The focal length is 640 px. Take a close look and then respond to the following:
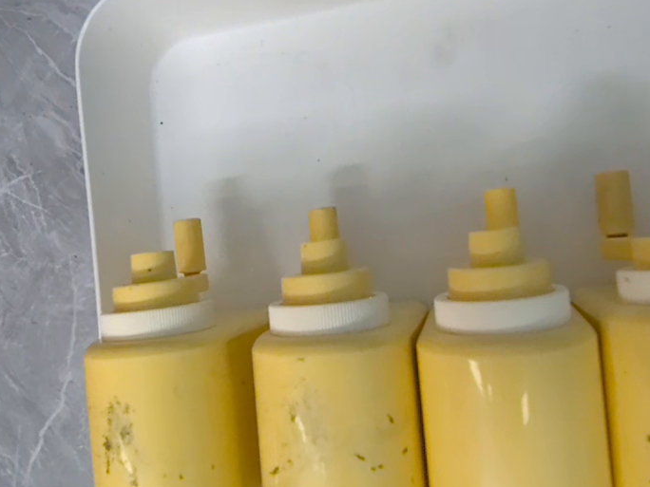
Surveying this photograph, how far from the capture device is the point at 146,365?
0.18 metres

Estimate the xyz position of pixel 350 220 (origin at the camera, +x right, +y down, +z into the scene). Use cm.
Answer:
(0.9, -0.8, 25.1)

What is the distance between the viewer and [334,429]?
0.17m

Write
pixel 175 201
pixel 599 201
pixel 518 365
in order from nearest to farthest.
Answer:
pixel 518 365 → pixel 599 201 → pixel 175 201

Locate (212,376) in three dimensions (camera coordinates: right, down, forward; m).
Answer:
(-0.033, 0.036, 0.186)

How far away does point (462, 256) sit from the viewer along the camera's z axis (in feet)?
0.79

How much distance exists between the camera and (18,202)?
293mm

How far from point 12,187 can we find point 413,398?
21.6 cm

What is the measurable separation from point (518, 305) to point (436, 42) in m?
0.12

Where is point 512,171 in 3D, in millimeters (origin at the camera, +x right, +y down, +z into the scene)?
(68, -25, 236)

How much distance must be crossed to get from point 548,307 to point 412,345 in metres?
0.04

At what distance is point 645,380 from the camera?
15.4cm

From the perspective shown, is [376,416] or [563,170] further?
[563,170]

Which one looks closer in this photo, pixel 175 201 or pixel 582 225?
pixel 582 225

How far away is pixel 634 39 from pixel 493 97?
5.0cm

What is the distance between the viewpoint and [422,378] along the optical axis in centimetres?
17.3

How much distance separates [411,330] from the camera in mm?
189

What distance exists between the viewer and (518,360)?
0.16 metres

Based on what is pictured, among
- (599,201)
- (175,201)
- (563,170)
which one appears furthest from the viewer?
(175,201)

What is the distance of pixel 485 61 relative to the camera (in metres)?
0.24

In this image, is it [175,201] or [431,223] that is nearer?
[431,223]

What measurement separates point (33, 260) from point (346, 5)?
6.92 inches

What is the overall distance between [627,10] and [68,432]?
278 millimetres
